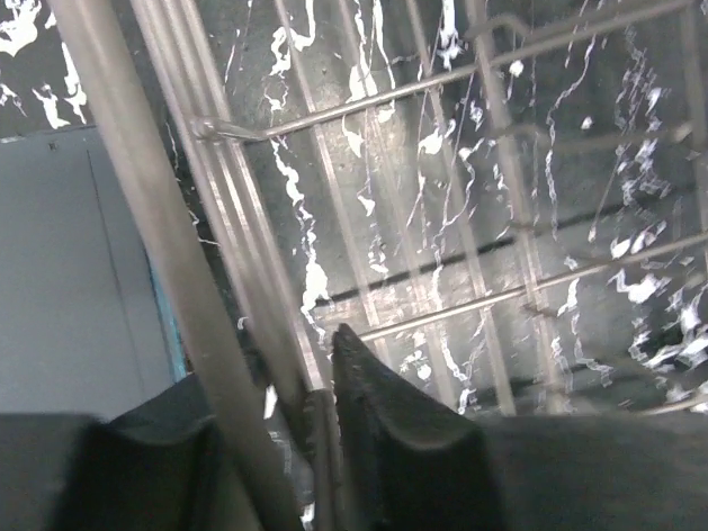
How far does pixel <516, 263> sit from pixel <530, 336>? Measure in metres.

My estimate is 0.046 m.

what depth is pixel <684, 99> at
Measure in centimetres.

27.4 cm, roughly.

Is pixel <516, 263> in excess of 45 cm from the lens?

No.

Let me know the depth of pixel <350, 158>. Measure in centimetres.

Roughly 25.8 cm.

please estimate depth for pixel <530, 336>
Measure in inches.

I'd estimate 11.6 in.

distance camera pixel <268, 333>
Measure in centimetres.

12.0 cm.

